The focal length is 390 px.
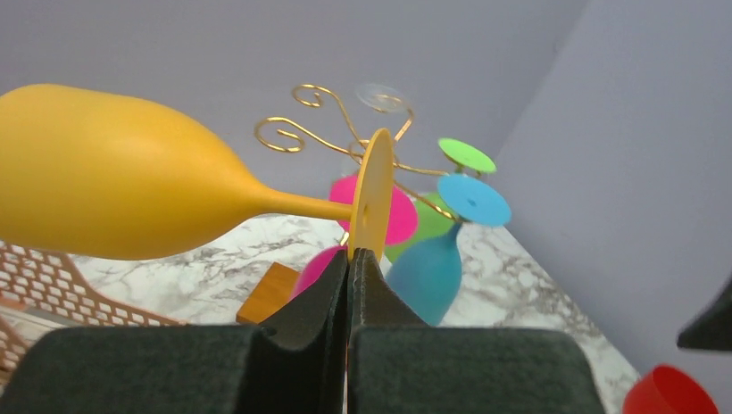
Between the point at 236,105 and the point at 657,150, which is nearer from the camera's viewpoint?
the point at 236,105

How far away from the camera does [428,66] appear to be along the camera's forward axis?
72.7cm

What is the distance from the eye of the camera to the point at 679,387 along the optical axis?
50.4cm

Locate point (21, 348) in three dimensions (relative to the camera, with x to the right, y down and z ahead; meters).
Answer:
(-0.351, 0.144, 0.394)

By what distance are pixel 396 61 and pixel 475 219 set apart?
0.446 metres

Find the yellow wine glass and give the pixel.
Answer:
[105, 173]

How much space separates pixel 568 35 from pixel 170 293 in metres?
0.919

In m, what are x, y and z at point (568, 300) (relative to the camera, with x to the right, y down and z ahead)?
(0.438, 0.202, 0.822)

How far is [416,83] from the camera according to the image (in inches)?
29.20

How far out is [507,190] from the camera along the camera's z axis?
1019mm

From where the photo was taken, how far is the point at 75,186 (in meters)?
0.139

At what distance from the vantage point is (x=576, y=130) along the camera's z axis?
83.6cm

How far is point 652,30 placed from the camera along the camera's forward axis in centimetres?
68.9

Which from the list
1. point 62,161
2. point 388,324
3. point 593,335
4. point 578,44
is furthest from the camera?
point 578,44

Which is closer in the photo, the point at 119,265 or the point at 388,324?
the point at 388,324

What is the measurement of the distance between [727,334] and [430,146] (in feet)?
2.153

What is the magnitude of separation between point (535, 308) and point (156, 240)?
0.777 metres

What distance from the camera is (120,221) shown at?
14.6 centimetres
